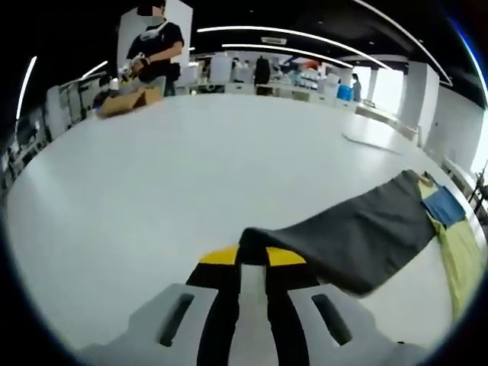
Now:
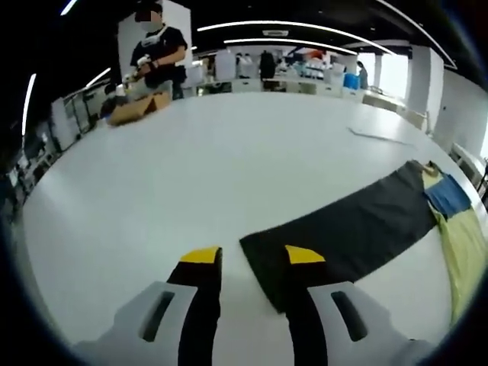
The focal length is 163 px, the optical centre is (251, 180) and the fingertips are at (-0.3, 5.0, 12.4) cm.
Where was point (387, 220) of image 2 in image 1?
[388, 228]
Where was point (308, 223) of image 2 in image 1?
[312, 228]
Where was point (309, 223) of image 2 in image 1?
[314, 228]
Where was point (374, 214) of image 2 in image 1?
[375, 221]
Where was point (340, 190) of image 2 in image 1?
[336, 196]
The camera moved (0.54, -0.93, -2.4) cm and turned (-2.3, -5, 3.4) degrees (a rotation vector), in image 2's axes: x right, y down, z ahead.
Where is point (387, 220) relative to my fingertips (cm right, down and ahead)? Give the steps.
Same point in image 1: (388, 228)
Lens distortion: too large to triangulate
Depth: about 15.2 cm
Right of the camera: about 18.0 cm
Down from the camera: about 5.3 cm
Offset = (right, down, depth) - fingertips = (18.0, 5.3, 15.2) - (-0.3, 5.0, 12.4) = (18.3, 0.3, 2.8) cm
Would closing now pinch that exact spot? no
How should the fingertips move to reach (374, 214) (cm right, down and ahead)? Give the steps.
Same point in image 1: (375, 221)
Lens distortion: too large to triangulate
Depth: about 16.1 cm
Right of the camera: about 15.9 cm
Down from the camera: about 4.4 cm
Offset = (right, down, depth) - fingertips = (15.9, 4.4, 16.1) - (-0.3, 5.0, 12.4) = (16.2, -0.6, 3.7) cm
Would closing now pinch that exact spot? no
